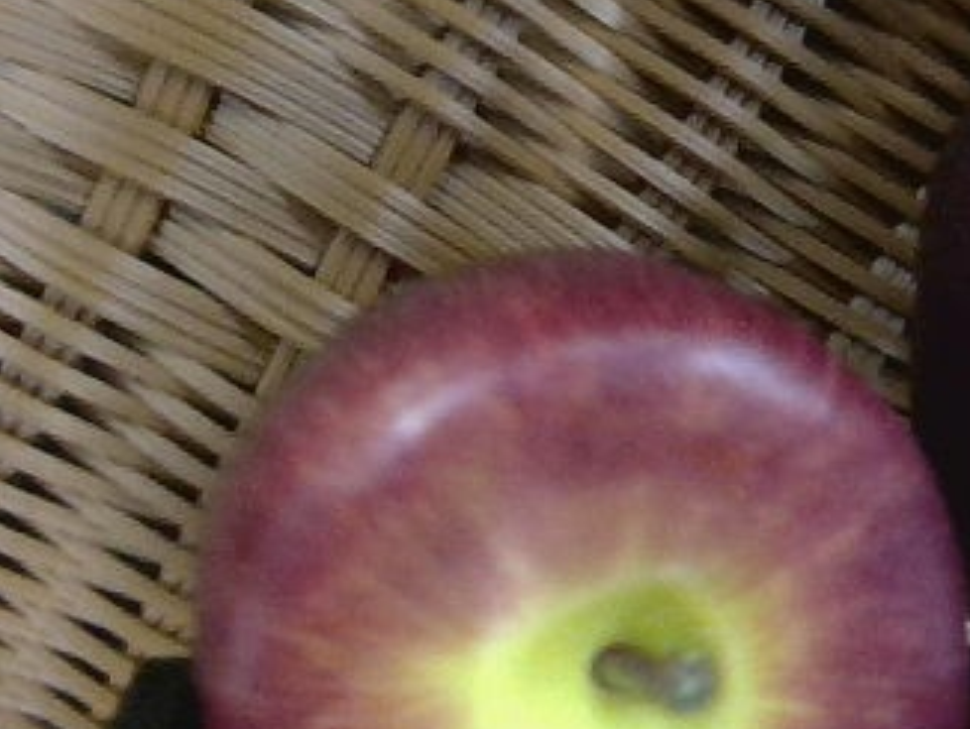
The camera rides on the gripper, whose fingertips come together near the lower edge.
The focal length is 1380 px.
Q: Up or down in the image to point at the purple apple located at 581,572?
A: Up
Q: distance camera the purple apple located at 581,572
A: About 125 mm
